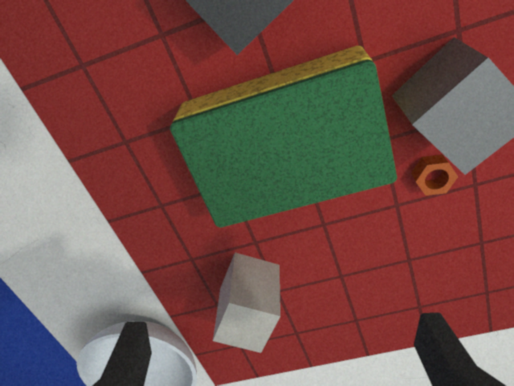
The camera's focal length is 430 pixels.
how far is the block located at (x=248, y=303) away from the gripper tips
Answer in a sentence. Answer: Measured from the fingertips, the block located at (x=248, y=303) is 11.2 cm away.
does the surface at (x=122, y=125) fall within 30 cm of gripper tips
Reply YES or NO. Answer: YES
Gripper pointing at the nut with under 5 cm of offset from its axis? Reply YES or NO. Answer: NO
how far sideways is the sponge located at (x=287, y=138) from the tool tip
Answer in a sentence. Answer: I need to move sideways to line up with the sponge located at (x=287, y=138), and the move is 0.9 cm right.
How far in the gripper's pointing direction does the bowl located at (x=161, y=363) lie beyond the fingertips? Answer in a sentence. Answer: Projected onto the approach axis, the distance from the fingertips to the bowl comes to 13.4 cm.
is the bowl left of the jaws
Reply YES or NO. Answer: YES
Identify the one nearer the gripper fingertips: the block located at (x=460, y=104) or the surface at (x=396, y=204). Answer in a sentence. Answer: Of the block located at (x=460, y=104) and the surface at (x=396, y=204), the one closer to the gripper's fingertips is the block located at (x=460, y=104).
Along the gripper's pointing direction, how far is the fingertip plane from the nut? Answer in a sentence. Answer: Depth-wise, along the approach, the nut lies in front of the fingers by 11.4 cm.
